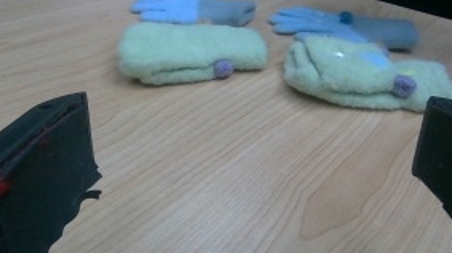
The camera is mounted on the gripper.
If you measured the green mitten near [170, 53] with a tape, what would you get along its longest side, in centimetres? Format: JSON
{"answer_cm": 10.9}
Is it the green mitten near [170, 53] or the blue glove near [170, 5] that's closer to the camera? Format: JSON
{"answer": "green mitten"}
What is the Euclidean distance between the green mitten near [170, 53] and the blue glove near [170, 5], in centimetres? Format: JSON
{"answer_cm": 13.8}
